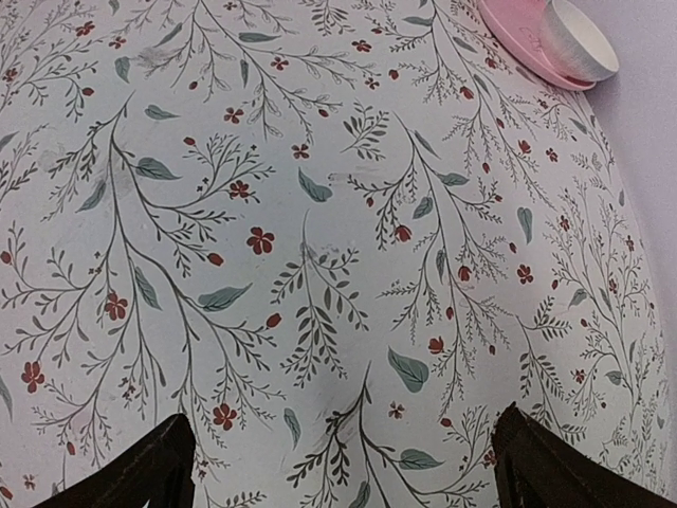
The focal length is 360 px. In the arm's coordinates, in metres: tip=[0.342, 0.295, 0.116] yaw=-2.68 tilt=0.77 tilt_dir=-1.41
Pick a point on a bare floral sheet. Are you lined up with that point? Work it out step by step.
Bare floral sheet: at (311, 227)
Spot straight below the gripper: (293, 397)
Gap right in the picture ≈ 0.011 m
Gap up in the picture ≈ 0.102 m
Picture right, in the arm's axes = (cos(yaw), sin(yaw)) = (cos(-2.68), sin(-2.68)) = (-0.895, -0.445)
Picture up, in the arm's axes = (-sin(yaw), cos(yaw)) = (0.445, -0.895)
Move = gap right · picture right + gap up · picture up = 0.011 · (-0.895, -0.445) + 0.102 · (0.445, -0.895) = (0.036, -0.096) m
New position = tip + move = (0.342, 0.295) + (0.036, -0.096) = (0.378, 0.199) m
Length of the move = √(0.036² + (-0.096)²) = 0.103 m
Lined up (within 0.02 m)? 0.103 ≥ 0.02, so no
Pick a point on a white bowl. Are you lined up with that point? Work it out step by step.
White bowl: at (574, 44)
Spot straight below the gripper: (293, 397)
Gap right in the picture ≈ 0.282 m
Gap up in the picture ≈ 0.318 m
Picture right, in the arm's axes = (cos(yaw), sin(yaw)) = (cos(-2.68), sin(-2.68)) = (-0.895, -0.445)
Picture up, in the arm's axes = (-sin(yaw), cos(yaw)) = (0.445, -0.895)
Move = gap right · picture right + gap up · picture up = 0.282 · (-0.895, -0.445) + 0.318 · (0.445, -0.895) = (-0.111, -0.410) m
New position = tip + move = (0.342, 0.295) + (-0.111, -0.410) = (0.231, -0.115) m
Length of the move = √((-0.111)² + (-0.410)²) = 0.425 m
Lined up (within 0.02 m)? 0.425 ≥ 0.02, so no
